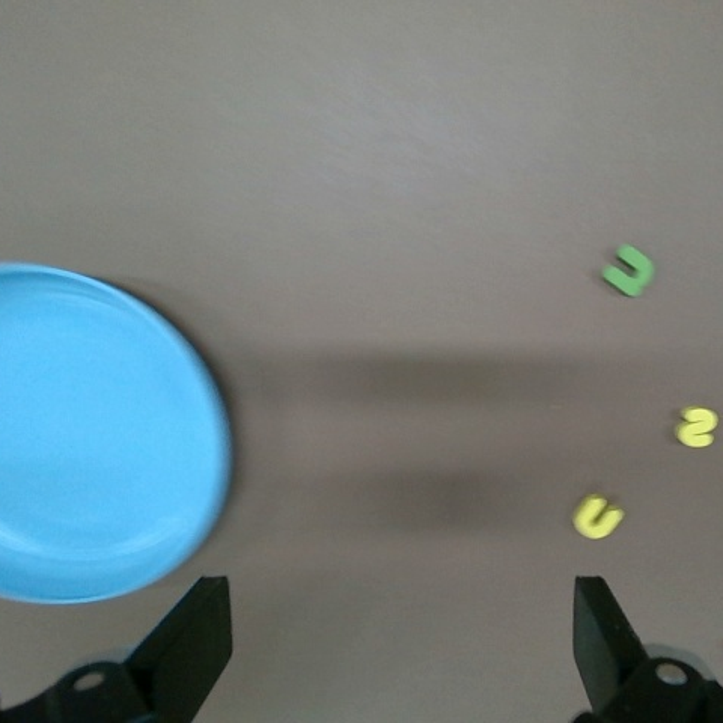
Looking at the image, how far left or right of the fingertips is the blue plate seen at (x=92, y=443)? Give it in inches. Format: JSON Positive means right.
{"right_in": -7.7}

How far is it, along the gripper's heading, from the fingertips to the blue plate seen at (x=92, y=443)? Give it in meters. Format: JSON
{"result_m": 0.179}

